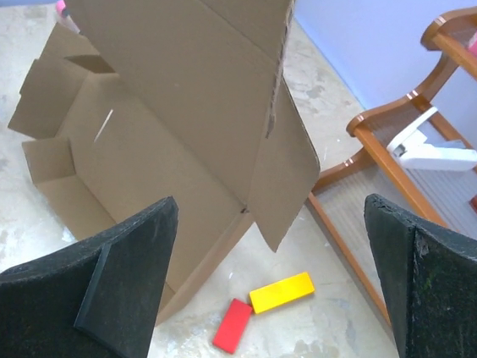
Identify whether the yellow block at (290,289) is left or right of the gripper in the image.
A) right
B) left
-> A
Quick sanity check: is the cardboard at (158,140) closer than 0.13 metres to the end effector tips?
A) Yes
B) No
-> B
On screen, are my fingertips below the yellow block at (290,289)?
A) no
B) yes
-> A
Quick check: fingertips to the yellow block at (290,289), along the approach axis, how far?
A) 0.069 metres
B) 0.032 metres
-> A
